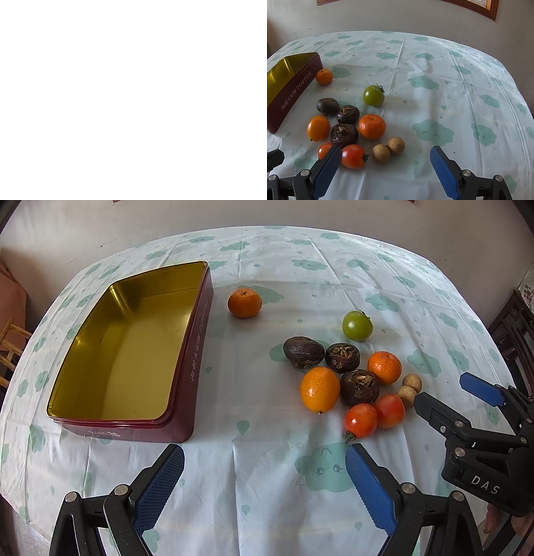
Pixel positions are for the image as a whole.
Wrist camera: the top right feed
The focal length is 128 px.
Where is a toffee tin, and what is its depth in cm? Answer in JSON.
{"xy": [292, 94], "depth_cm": 22.4}
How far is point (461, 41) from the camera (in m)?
0.75
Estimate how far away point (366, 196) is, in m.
0.13
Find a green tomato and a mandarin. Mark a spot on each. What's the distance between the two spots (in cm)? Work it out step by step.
Green tomato: at (374, 95), depth ≈ 20.6 cm
Mandarin: at (372, 127), depth ≈ 16.7 cm
Offset in the image plane ≈ 4.7 cm
Depth offset = 20.6 - 16.7 = 3.9 cm
Total distance = √(offset in the image plane² + depth offset²) = √(4.7² + 3.9²) = 6.1 cm
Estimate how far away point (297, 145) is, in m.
0.17
